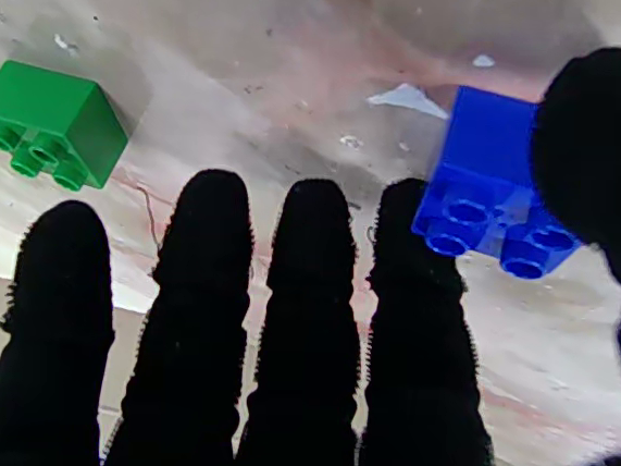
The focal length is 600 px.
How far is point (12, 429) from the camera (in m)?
0.100
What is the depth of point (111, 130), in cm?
18.6
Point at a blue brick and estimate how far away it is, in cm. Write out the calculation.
Pixel: (483, 215)
Edge pixels: (489, 254), (535, 104)
Span in pixels = √((535 − 489)² + (254 − 104)²) = 157 px
Physical span ≈ 3.3 cm
Depth = focal length × physical span ÷ span in pixels = 600 × 3.3 ÷ 157 = 12.6 cm
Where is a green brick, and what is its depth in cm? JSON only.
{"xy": [44, 111], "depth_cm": 16.8}
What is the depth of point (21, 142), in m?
0.178
